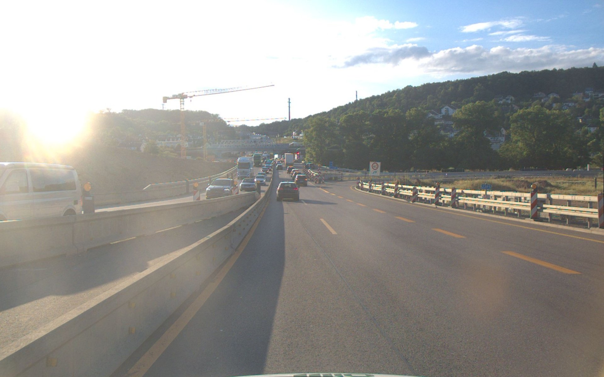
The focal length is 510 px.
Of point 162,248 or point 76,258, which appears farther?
point 162,248

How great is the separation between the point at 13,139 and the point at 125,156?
26.9 metres

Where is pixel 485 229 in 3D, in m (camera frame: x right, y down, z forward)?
(6.17, 1.44, 17.58)

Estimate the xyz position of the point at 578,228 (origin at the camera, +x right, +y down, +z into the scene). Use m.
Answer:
(9.53, 1.43, 17.80)

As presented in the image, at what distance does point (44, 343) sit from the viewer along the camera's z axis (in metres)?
3.01

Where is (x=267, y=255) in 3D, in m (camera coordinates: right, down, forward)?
(-0.85, 1.46, 11.03)

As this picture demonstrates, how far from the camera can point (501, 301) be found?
22.4 feet

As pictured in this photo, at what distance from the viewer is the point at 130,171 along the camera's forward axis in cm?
5592

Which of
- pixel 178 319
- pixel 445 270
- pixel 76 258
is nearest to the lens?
pixel 178 319

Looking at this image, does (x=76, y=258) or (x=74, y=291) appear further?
(x=76, y=258)

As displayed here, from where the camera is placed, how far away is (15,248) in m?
9.23

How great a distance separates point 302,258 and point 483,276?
146 inches

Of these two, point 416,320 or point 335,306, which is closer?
point 416,320

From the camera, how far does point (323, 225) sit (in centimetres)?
1931

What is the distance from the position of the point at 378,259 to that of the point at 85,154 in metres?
43.9

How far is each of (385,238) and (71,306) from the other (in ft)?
32.1

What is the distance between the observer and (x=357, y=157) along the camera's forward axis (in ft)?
196

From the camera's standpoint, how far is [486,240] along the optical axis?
14184 mm

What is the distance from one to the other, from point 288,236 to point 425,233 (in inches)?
174

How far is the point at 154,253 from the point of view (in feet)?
37.2

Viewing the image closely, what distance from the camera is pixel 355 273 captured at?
8872 millimetres

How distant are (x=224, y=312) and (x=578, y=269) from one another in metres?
6.80

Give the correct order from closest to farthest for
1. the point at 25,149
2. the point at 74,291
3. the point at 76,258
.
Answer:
the point at 74,291 < the point at 76,258 < the point at 25,149
